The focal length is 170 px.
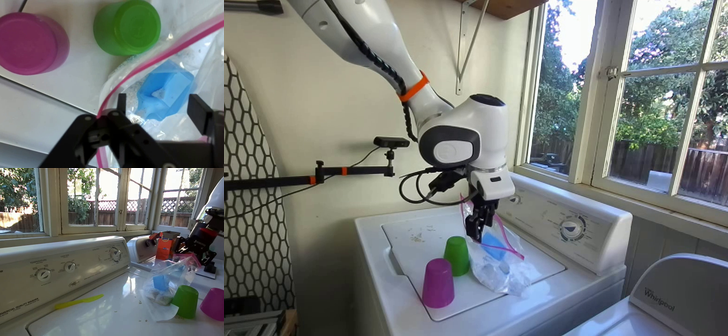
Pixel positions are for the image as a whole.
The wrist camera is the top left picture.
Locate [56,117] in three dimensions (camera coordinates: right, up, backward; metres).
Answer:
(-0.086, -0.052, -0.273)

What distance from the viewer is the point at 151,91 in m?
0.267

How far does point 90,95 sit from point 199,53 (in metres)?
0.221

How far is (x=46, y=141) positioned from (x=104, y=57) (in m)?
0.159

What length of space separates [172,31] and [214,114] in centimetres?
20.5

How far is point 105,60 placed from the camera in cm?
26.9

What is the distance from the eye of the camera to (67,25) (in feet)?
0.801

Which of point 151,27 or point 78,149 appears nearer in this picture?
point 78,149

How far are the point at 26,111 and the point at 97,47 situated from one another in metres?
0.138

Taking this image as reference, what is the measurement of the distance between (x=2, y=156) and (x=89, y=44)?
0.246 metres

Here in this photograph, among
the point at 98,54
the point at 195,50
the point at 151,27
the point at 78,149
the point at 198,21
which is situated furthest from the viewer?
the point at 195,50

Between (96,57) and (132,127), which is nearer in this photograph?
(132,127)

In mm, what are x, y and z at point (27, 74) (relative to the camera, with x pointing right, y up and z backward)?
(-80, 9, -171)

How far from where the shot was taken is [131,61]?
25.8 centimetres

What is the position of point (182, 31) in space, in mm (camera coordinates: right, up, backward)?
(122, 90, -288)

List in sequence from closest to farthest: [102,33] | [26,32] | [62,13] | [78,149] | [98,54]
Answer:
[78,149]
[26,32]
[102,33]
[62,13]
[98,54]

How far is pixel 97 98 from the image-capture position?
0.932ft

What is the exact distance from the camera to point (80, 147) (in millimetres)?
92

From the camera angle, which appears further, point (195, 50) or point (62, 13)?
point (195, 50)

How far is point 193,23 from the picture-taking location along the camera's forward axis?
0.947 feet

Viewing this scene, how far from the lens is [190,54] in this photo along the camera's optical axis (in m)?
0.313

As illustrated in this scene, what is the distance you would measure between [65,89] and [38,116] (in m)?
0.057

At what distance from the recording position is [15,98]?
0.252 m
